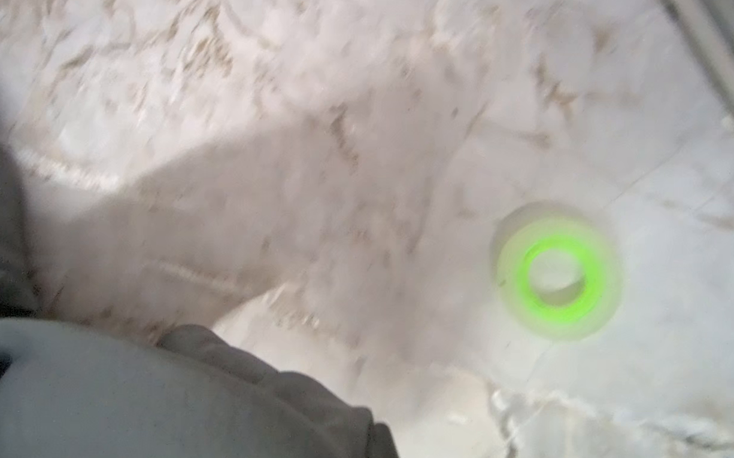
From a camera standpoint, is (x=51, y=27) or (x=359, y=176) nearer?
(x=359, y=176)

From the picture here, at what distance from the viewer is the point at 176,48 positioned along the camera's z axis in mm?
238

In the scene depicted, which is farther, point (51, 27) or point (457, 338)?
point (51, 27)

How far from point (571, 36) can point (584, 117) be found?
0.039m

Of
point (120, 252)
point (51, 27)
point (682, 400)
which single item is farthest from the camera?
point (51, 27)

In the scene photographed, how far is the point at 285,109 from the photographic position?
22.2 cm

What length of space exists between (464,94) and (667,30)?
97 millimetres

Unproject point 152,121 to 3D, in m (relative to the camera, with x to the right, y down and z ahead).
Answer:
(-0.128, -0.061, 0.236)

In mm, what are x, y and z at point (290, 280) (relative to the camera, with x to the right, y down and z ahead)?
(-41, 25, 212)

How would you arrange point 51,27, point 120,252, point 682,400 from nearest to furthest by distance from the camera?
point 682,400 → point 120,252 → point 51,27

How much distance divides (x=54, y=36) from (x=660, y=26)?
35.0 cm

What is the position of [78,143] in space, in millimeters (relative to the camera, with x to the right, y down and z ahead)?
(-179, -50, 244)

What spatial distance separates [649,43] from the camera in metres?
0.191

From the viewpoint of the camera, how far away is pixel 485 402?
0.191 metres

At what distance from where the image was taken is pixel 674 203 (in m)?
0.184

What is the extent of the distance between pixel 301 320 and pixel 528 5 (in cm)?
19.0

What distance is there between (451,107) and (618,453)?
0.166 m

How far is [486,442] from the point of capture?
0.620ft

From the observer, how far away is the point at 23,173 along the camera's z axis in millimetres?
250

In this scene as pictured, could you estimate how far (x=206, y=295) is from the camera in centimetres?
22.0

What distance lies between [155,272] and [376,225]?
12.9 centimetres

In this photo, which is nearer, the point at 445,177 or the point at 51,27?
the point at 445,177

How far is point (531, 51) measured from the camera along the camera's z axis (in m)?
0.201
